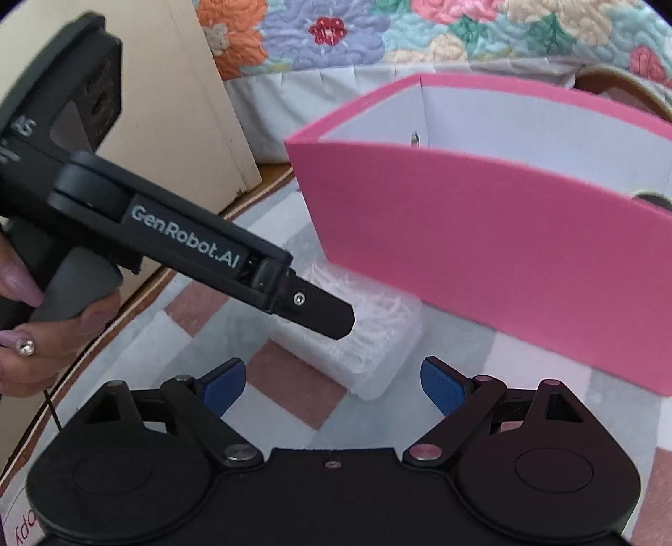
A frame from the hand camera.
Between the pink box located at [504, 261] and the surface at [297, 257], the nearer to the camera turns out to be the pink box located at [504, 261].
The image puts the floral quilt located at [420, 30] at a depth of 11.0 in.
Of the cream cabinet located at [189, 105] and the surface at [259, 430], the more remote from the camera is the cream cabinet located at [189, 105].
